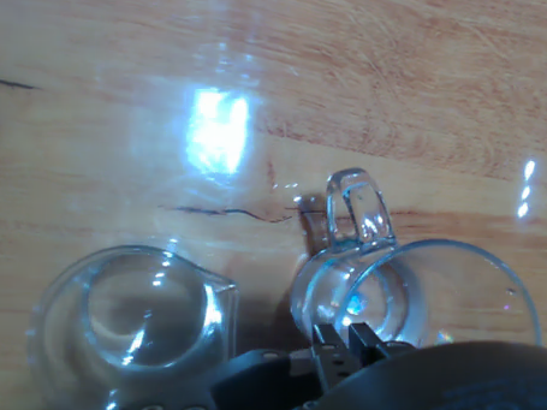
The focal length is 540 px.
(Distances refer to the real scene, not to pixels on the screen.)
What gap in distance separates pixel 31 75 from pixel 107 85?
1.74 inches

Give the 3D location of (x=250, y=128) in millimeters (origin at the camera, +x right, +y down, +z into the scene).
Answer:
(-15, -49, 346)

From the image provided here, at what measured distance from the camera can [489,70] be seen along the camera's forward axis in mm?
374

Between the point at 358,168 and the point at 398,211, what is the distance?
0.127 ft

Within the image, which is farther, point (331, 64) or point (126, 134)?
point (331, 64)

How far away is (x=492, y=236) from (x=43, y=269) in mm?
291

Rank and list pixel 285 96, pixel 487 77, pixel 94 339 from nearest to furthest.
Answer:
pixel 94 339 → pixel 285 96 → pixel 487 77

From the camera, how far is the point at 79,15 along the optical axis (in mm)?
327

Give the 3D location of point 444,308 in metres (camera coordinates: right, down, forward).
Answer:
(0.108, 0.066, 0.350)

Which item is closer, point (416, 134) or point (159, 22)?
point (159, 22)

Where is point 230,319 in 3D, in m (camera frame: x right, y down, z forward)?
(-0.028, 0.073, 0.344)

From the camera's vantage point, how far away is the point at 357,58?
358mm

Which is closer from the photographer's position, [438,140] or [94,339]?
[94,339]

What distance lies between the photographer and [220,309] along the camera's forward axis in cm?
34.3

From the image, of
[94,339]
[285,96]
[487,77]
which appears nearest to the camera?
[94,339]

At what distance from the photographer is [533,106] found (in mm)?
380

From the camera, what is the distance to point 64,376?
32.7 centimetres

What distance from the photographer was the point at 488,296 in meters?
0.355

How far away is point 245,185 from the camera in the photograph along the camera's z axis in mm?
345

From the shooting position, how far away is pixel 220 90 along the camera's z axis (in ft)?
1.123

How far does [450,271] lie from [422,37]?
0.154m

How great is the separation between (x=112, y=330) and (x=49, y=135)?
0.408ft

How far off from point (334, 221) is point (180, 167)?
10.3cm
